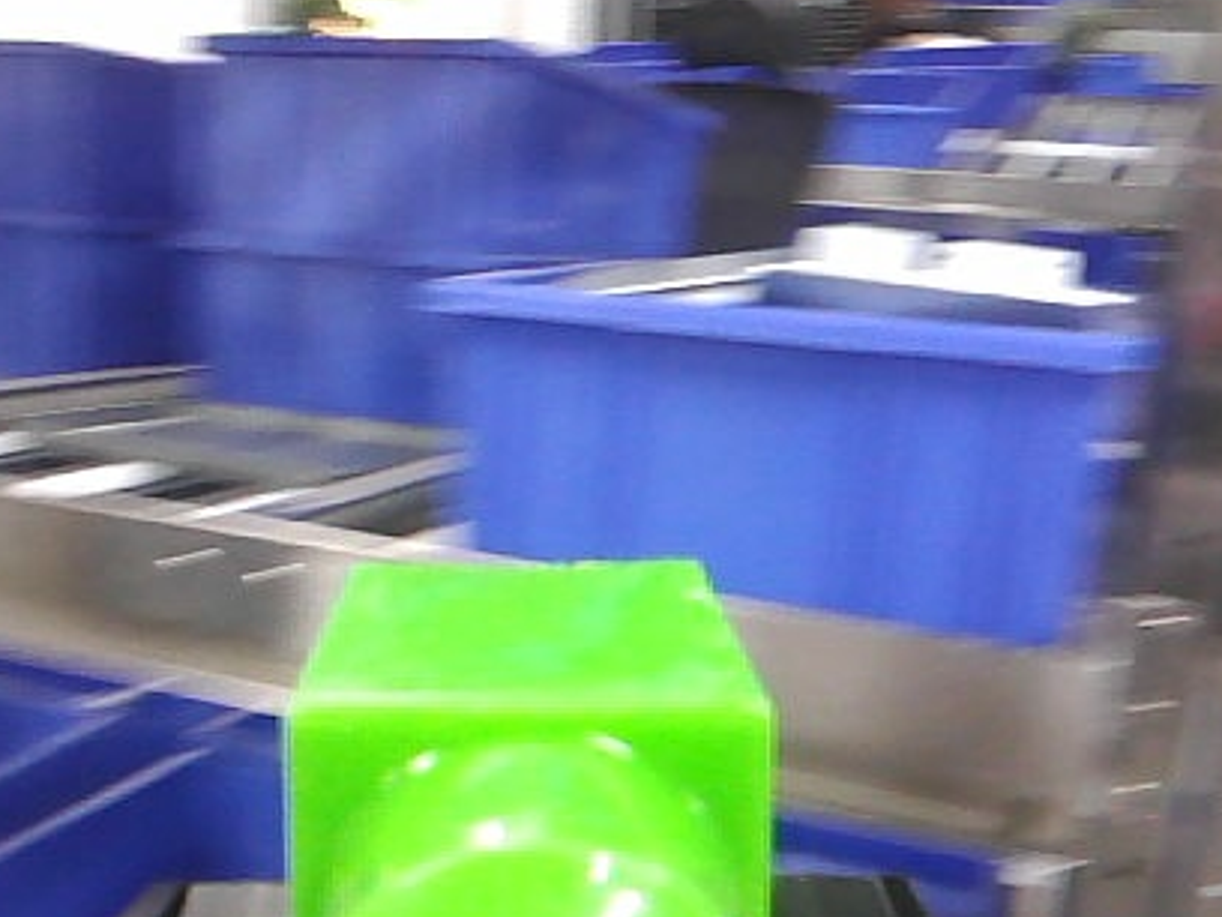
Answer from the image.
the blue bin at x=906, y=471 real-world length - 34 centimetres
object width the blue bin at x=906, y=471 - 15 centimetres
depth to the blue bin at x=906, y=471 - 73 centimetres
